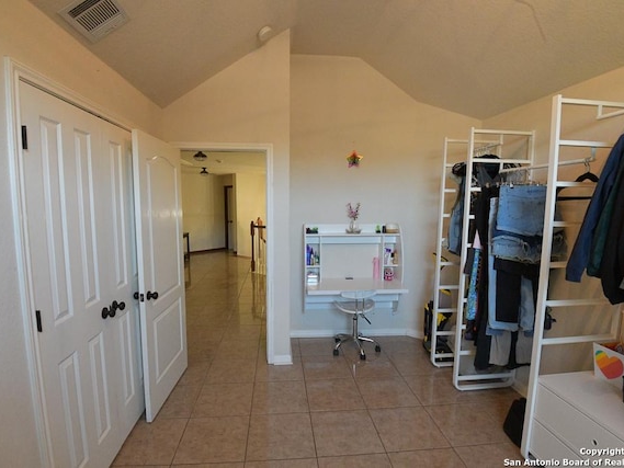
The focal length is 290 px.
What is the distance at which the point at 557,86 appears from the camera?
2.20m

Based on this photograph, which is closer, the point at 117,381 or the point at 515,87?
the point at 117,381

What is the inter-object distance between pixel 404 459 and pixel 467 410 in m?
0.80

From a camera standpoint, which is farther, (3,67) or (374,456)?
(374,456)

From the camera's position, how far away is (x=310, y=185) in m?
3.34

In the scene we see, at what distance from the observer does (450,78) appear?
2.69 m

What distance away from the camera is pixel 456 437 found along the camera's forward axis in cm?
206

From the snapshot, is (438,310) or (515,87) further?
(438,310)

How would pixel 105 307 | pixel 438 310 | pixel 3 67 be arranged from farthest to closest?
1. pixel 438 310
2. pixel 105 307
3. pixel 3 67

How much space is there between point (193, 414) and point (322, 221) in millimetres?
2179

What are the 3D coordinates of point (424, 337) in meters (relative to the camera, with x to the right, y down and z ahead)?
(1.25, 1.15, 3.31)

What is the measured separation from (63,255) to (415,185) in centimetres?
319

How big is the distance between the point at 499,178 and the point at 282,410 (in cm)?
262

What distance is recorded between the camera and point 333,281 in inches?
131

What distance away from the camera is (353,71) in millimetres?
3263

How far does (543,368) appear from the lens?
240cm

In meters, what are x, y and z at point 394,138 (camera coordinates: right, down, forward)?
(0.93, -1.08, 3.36)

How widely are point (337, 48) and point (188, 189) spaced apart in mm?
6911

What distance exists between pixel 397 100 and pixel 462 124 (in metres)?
0.74

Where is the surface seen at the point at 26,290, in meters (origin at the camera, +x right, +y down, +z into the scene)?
(-1.17, 0.23, 1.16)

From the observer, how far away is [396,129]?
336 cm

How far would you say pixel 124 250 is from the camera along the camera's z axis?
1.90 m

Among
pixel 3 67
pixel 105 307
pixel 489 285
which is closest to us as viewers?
pixel 3 67
